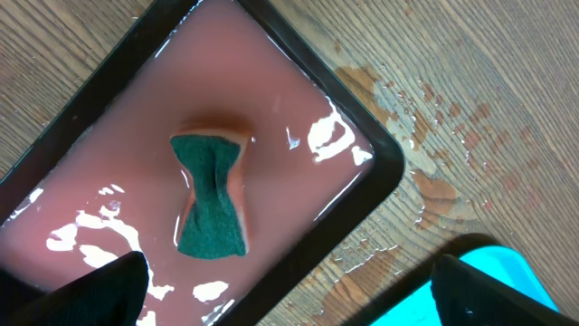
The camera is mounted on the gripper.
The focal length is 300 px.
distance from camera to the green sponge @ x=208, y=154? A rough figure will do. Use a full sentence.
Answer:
The range from the camera to the green sponge @ x=208, y=154 is 192 mm.
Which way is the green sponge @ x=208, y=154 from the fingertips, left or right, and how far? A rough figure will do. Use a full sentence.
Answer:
The TCP must translate sideways to align with the green sponge @ x=208, y=154, by 53 mm to the left.
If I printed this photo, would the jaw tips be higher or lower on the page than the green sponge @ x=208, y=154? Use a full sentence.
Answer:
The jaw tips are lower in the photo.
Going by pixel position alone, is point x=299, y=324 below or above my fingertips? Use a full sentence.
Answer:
Point x=299, y=324 appears below the fingertips in the picture.
